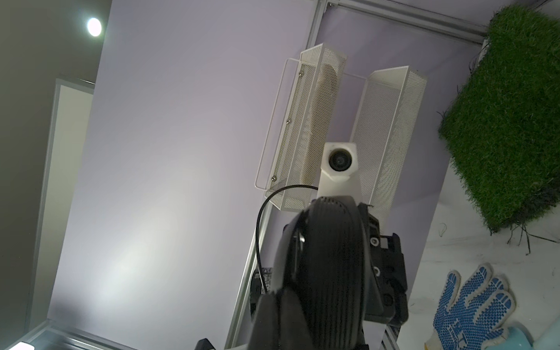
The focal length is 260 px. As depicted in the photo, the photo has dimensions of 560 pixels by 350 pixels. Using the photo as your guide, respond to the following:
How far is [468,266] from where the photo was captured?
489mm

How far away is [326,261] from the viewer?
10.1 cm

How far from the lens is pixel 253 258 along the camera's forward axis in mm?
713

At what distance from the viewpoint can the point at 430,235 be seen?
24.71 inches

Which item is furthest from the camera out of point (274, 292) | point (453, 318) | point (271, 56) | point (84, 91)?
point (84, 91)

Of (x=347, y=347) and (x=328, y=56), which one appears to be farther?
(x=328, y=56)

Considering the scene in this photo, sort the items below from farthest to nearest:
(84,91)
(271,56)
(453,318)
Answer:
(84,91) > (271,56) > (453,318)

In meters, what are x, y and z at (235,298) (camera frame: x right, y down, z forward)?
(-0.124, 0.321, 0.743)

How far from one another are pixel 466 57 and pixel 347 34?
29.8cm

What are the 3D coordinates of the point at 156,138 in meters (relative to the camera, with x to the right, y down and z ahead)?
(-0.340, -0.094, 0.705)

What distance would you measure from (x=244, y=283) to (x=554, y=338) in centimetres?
59.4

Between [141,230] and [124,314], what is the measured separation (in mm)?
246

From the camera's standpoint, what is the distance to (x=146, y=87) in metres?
0.689

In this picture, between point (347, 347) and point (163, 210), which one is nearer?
point (347, 347)

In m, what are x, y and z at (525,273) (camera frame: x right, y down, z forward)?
(0.348, 0.130, 0.382)

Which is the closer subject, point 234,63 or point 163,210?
point 234,63

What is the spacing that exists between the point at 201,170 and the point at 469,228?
621 mm

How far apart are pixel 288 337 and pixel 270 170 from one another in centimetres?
61.7

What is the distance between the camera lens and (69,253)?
0.765 metres

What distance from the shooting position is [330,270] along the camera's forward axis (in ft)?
0.329

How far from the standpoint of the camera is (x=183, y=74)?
0.677m

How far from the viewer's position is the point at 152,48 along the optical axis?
674mm

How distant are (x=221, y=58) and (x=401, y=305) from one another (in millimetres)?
647
